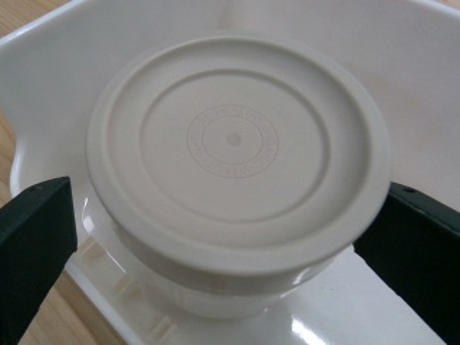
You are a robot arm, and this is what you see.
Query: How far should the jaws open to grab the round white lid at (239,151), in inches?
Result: ~3.0 inches
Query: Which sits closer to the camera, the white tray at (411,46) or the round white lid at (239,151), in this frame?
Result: the round white lid
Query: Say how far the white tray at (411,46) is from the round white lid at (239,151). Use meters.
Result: ~0.090 meters
